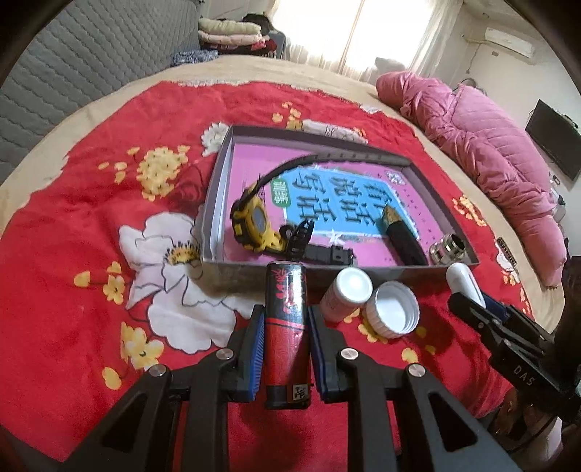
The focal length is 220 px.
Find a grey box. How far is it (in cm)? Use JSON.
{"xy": [214, 203], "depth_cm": 18.6}
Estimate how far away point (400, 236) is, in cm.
21.3
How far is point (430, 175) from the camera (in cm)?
40.5
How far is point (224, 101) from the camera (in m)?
0.40
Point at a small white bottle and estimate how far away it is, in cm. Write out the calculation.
Pixel: (346, 292)
Edges: (329, 285), (360, 307)
Size in the image = sqrt((360 - 329)^2 + (307 - 285)^2) = 38 px
Real size ≈ 2.6 cm
Distance from the camera = focal length * real size / size in the image = 220 * 2.6 / 38 = 15.1 cm
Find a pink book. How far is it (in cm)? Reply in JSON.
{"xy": [345, 196], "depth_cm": 25.6}
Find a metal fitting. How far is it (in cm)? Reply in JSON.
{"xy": [448, 249], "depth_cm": 20.6}
